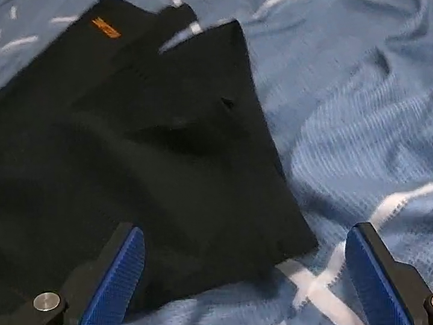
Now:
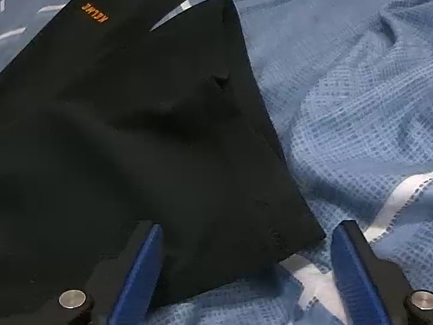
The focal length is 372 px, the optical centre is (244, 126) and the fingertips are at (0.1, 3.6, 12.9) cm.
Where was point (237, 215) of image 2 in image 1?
[240, 223]
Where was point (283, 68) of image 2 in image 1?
[286, 92]
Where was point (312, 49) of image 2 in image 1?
[313, 76]
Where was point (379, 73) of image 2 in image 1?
[373, 102]
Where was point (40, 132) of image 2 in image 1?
[53, 140]
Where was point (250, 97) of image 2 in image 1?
[255, 118]
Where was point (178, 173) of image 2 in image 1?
[186, 184]
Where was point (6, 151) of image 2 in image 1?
[17, 155]
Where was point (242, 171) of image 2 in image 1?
[246, 185]
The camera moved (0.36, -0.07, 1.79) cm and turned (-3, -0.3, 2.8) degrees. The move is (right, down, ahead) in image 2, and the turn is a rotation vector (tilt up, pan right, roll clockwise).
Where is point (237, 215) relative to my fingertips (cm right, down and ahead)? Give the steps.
In image 1: (240, 223)
Lens distortion: too large to triangulate
Depth ≈ 13.6 cm
Right of the camera = (x − centre x) × depth ÷ focal length = (237 − 244) × 13.6 ÷ 372 = -0.3 cm
Down from the camera = (y − centre y) × depth ÷ focal length = (215 − 126) × 13.6 ÷ 372 = 3.3 cm
Offset = (right, down, depth) − fingertips = (-0.3, 3.3, 13.6) − (0.1, 3.6, 12.9) = (-0.4, -0.3, 0.7) cm
Between the fingers? maybe
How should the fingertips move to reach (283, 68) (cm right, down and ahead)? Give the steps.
In image 1: (286, 92)
Lens distortion: small
With the camera's turn undone = (286, 92) rotated by (3, 0.3, -2.8) degrees = (286, 70)
Parallax in x = 286 − 283 = 3 px, too small to triangulate
Depth ≈ 21.1 cm
Right of the camera = (x − centre x) × depth ÷ focal length = (283 − 244) × 21.1 ÷ 372 = 2.2 cm
Down from the camera = (y − centre y) × depth ÷ focal length = (68 − 126) × 21.1 ÷ 372 = -3.3 cm
Offset = (right, down, depth) − fingertips = (2.2, -3.3, 21.1) − (0.1, 3.6, 12.9) = (2.1, -6.9, 8.2) cm
Between the fingers? no
